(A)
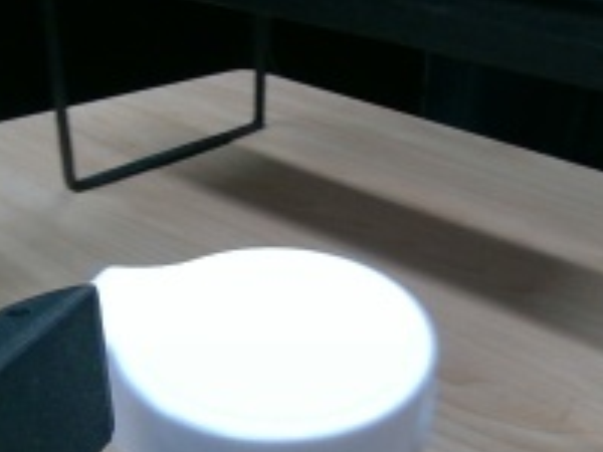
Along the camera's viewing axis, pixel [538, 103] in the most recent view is 2021 millimeters out.
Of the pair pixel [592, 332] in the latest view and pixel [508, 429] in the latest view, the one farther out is pixel [592, 332] in the latest view.
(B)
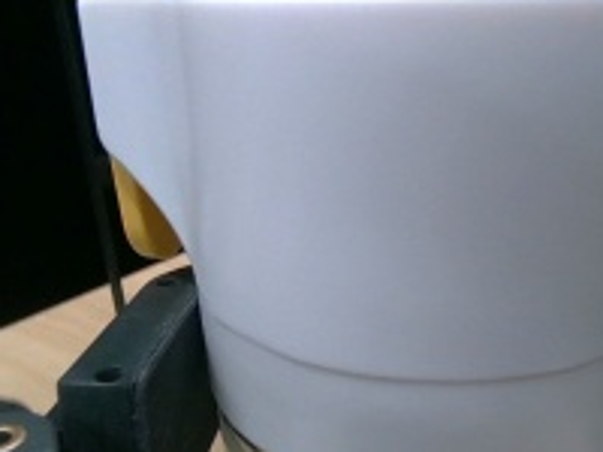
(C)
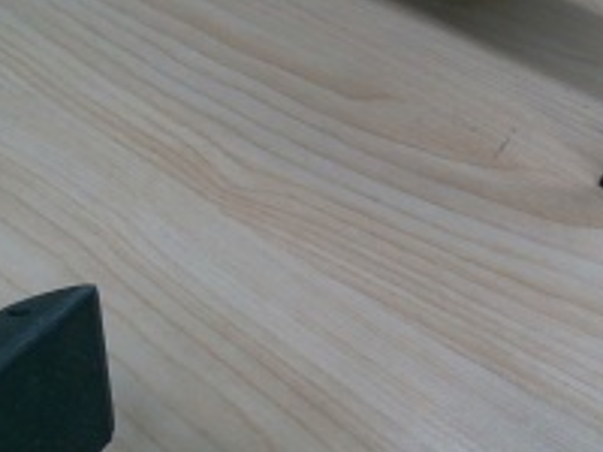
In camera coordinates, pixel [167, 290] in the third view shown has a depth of 133 millimeters.
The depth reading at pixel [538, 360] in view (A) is 268 millimeters.
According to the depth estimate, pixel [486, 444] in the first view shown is 228 millimeters from the camera.
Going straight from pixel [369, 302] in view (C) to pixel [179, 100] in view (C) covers 81 millimeters.
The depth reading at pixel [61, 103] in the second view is 1060 millimeters.
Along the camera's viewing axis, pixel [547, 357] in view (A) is 271 millimeters out.
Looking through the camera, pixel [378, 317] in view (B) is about 61 millimeters away.
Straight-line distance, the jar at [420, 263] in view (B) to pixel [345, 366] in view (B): 14 millimeters.
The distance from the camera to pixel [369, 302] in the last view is 137 millimeters.
